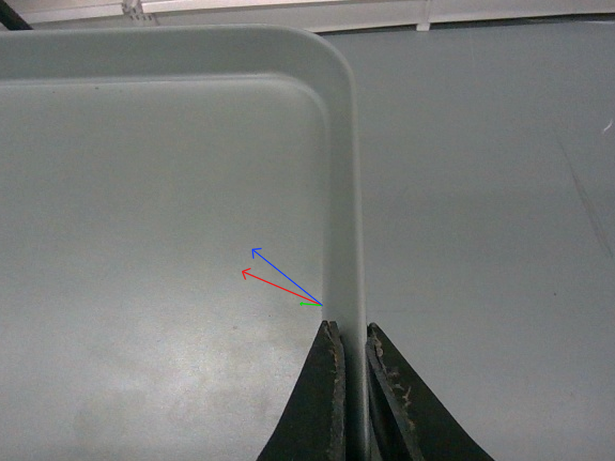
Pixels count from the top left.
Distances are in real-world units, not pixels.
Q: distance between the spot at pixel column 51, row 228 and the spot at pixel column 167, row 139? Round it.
2 inches
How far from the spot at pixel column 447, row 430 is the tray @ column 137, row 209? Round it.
4 inches
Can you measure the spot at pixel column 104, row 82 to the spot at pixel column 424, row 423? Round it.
6 inches
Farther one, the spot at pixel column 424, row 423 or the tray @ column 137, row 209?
the tray @ column 137, row 209
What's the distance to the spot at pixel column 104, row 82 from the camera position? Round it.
6 inches
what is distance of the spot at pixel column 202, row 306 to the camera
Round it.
4 inches
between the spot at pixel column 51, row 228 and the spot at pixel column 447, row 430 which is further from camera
the spot at pixel column 51, row 228
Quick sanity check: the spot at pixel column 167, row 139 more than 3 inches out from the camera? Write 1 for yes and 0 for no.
1
